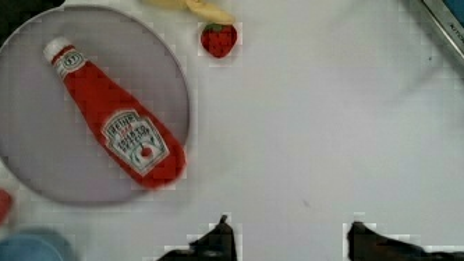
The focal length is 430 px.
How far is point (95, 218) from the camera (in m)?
0.53
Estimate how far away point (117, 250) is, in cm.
53.0
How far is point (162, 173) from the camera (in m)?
0.46
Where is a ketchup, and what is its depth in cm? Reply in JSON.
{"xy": [138, 143], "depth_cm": 45.6}
